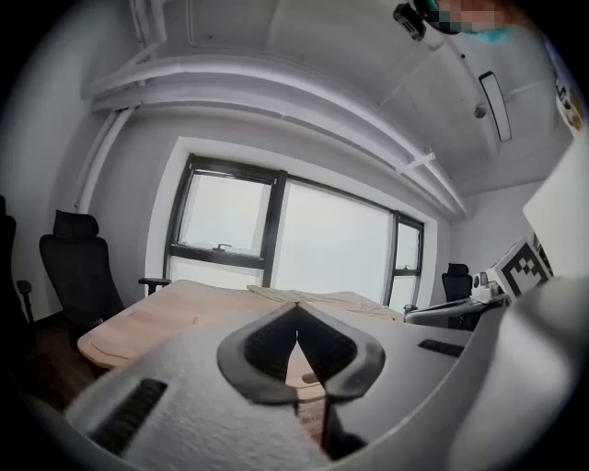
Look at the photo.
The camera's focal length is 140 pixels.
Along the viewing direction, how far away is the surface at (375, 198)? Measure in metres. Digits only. 1.562
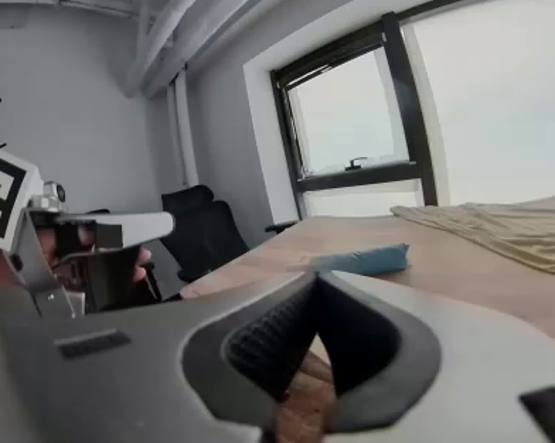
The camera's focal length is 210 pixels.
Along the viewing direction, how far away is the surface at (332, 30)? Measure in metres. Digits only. 0.887
